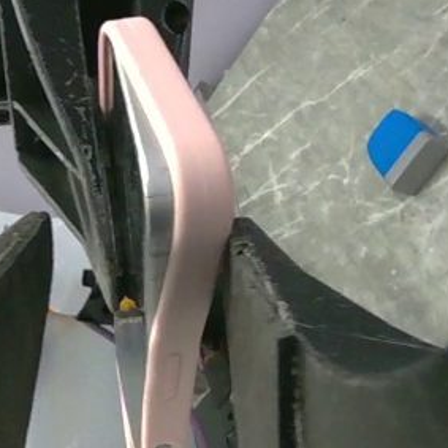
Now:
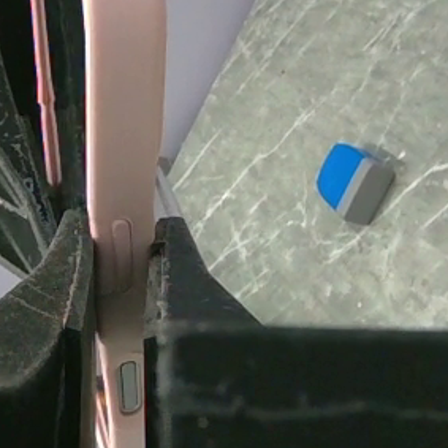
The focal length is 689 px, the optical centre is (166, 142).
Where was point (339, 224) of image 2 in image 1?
[384, 188]
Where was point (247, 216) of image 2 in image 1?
[287, 160]
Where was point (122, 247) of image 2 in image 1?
moved
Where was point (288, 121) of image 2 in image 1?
[343, 72]
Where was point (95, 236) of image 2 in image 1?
moved
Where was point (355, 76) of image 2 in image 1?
[421, 41]
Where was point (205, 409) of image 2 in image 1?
on the gripper
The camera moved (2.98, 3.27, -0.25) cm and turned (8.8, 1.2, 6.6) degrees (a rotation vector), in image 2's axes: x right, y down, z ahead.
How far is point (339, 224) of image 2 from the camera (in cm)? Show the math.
In image 1: (384, 188)
Lens distortion: small
Corrected for the turn = (384, 188) rotated by (-8.8, -1.2, -6.6) degrees = (382, 270)
Parallax in y = 270 - 224 = 46 px
Pixels from centre = 270 - 142 = 128 px
Depth = (focal length × move down - pixels from centre × move ahead) / parallax = (689 × 3.27 - 128 × (-0.25)) / 46 = (2253.03 - (-32)) / 46 = 2285.03 / 46 = 49.7 cm
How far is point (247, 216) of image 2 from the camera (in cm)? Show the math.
In image 1: (287, 160)
Lens distortion: small
Corrected for the turn = (287, 160) rotated by (-8.8, -1.2, -6.6) degrees = (281, 253)
Parallax in y = 253 - 216 = 37 px
Pixels from centre = 253 - 142 = 111 px
Depth = (focal length × move down - pixels from centre × move ahead) / parallax = (689 × 3.27 - 111 × (-0.25)) / 37 = (2253.03 - (-27.75)) / 37 = 2280.78 / 37 = 61.6 cm
